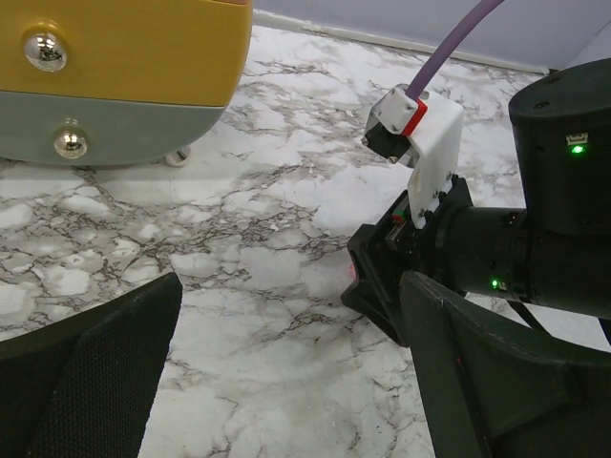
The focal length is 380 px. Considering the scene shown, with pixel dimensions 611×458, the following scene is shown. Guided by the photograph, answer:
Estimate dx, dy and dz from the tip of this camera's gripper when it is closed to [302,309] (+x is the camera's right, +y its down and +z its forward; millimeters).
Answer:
(1, 48, 183)

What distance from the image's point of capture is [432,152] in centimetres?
20.8

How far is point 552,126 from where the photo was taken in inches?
5.85

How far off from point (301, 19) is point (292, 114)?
0.202 m

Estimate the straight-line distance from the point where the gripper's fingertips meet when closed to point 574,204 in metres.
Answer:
0.128

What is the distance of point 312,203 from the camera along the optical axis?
391mm

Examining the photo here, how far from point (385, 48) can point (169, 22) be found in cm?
44.3

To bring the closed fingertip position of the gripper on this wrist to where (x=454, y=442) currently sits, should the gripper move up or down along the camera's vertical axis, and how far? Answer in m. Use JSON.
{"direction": "down", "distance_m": 0.036}

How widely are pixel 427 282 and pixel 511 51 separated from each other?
2.486ft

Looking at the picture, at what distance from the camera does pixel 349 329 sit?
0.339m

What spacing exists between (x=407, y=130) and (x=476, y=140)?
40.4 cm

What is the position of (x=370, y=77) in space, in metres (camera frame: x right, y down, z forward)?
(0.088, -0.221, 0.528)

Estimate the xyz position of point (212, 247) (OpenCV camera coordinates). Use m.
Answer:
(-0.085, 0.012, 0.331)

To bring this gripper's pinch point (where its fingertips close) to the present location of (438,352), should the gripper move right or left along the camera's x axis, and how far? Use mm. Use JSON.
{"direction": "right", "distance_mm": 45}

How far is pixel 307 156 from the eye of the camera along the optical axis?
41.8cm

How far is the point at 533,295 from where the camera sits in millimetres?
205

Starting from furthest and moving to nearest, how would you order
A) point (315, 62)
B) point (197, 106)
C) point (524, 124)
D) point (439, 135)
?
point (315, 62)
point (197, 106)
point (439, 135)
point (524, 124)

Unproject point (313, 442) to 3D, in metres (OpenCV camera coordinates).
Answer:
(0.004, 0.160, 0.286)

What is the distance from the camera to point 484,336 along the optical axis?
82 mm

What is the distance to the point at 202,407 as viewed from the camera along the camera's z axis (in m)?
0.272

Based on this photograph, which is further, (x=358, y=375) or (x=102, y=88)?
(x=358, y=375)

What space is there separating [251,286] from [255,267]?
1.9 centimetres

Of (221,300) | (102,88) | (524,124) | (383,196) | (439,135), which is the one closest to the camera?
(524,124)

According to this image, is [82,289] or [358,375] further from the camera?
[358,375]

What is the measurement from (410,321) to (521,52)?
2.545 ft

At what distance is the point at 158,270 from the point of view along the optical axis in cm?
30.6

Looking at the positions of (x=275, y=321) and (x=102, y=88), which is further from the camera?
(x=275, y=321)
